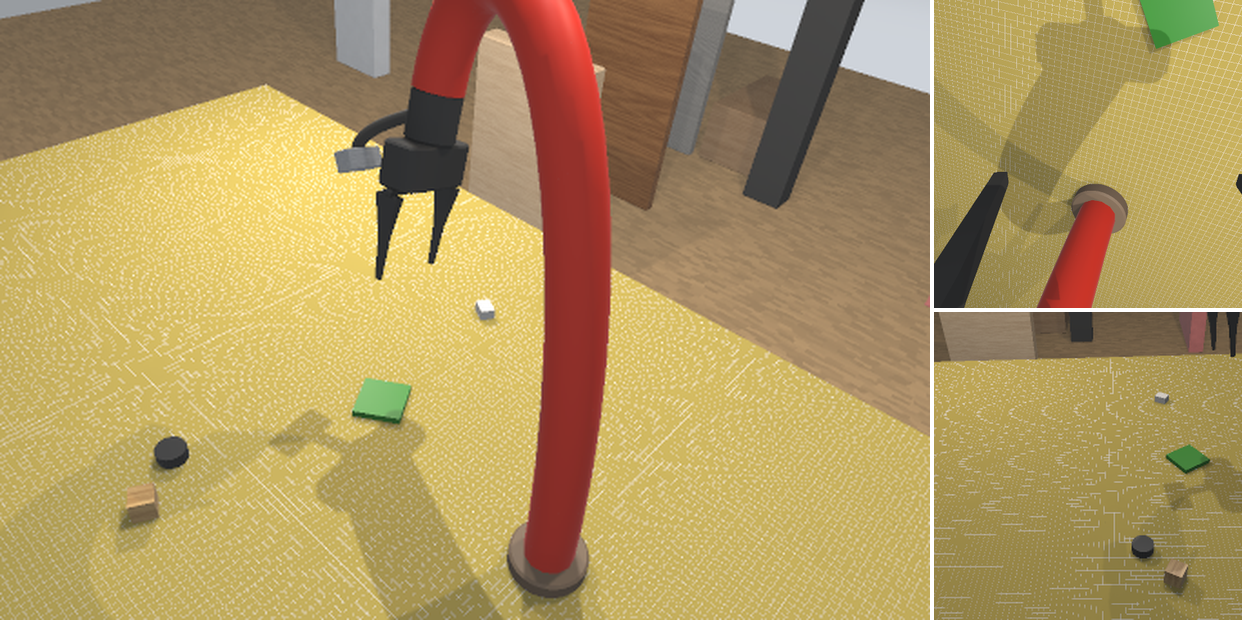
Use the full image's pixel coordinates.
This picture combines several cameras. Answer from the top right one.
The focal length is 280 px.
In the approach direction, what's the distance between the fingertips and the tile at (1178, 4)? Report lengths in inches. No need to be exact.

9 inches

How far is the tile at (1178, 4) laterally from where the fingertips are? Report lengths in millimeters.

79 millimeters to the right

